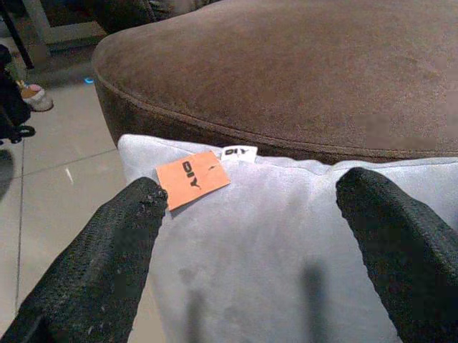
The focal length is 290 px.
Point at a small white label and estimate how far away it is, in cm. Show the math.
Position in the image: (236, 153)
Endpoints: (222, 152), (256, 154)
Size in the image = sqrt((256 - 222)^2 + (154 - 152)^2) = 34 px
True size: about 3.0 cm
Distance = focal length * true size / size in the image = 290 * 3.0 / 34 = 25.6 cm
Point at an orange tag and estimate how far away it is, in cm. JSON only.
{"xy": [197, 174], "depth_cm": 23.4}
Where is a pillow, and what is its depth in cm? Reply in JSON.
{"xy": [256, 262], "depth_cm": 20.1}
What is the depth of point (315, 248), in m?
0.19
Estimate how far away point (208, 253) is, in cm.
21.1
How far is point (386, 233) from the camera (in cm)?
7.8
